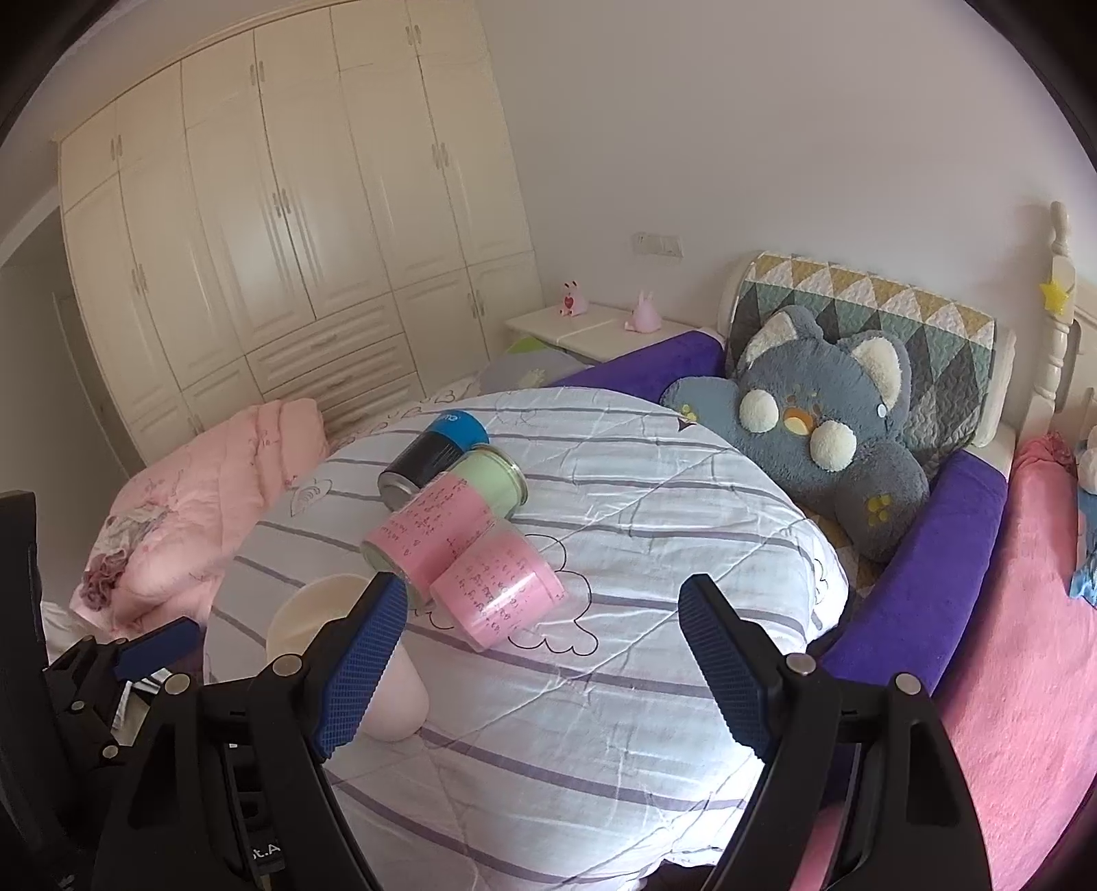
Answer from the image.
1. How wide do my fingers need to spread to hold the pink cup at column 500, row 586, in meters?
0.064 meters.
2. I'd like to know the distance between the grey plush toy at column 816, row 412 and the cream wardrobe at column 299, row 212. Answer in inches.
81.6 inches.
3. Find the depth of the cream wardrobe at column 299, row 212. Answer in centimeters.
141.9 centimeters.
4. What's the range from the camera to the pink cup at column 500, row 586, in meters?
0.242 meters.
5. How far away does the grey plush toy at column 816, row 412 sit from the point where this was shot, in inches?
26.1 inches.
